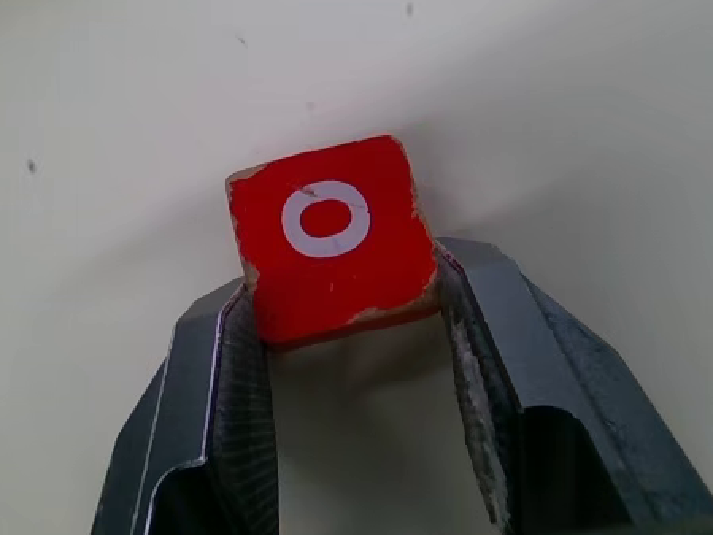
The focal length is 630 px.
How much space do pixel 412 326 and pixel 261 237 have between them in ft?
0.098

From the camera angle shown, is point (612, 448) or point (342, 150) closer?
point (612, 448)

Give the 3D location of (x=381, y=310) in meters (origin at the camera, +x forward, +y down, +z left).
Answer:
(0.092, 0.006, -0.003)

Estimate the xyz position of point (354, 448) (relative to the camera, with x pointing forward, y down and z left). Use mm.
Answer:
(99, 28, 0)

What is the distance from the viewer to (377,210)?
0.320ft

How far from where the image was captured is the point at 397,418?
0.102 m

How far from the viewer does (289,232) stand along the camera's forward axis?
0.097 metres

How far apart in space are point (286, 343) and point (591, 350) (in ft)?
0.142

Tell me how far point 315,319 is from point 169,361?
0.081ft

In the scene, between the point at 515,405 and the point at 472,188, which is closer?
the point at 515,405

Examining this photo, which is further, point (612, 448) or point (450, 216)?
point (450, 216)

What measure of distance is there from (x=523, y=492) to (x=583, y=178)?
0.063m

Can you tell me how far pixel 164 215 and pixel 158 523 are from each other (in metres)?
0.064

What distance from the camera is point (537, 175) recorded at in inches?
4.46

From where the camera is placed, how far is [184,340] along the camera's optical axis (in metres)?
0.077

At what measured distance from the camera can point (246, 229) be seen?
0.098 metres

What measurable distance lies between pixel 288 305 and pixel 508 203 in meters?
0.044

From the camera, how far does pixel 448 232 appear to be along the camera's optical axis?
111mm

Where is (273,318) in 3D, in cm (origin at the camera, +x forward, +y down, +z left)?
(9.4, 0.8, 1.2)

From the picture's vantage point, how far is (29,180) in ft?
0.372

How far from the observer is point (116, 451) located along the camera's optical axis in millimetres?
65
